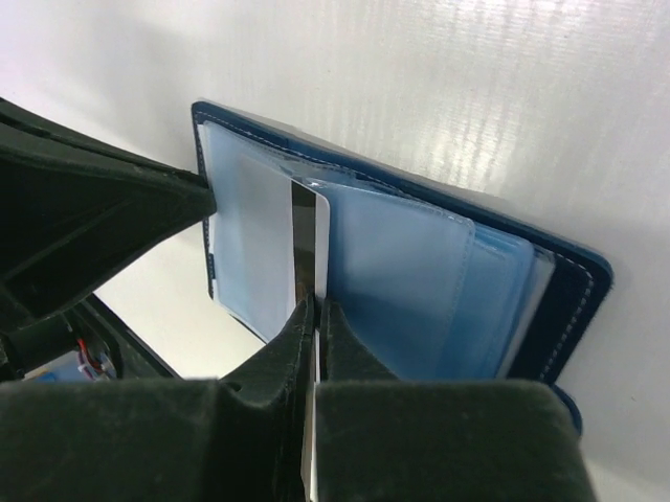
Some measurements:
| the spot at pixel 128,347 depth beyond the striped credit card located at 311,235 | 24 cm |
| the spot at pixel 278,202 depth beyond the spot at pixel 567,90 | 6 cm |
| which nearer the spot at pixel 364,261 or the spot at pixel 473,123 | the spot at pixel 473,123 |
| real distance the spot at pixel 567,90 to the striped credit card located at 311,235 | 8 cm |
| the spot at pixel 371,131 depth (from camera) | 12 cm |
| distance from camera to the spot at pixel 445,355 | 12 cm |
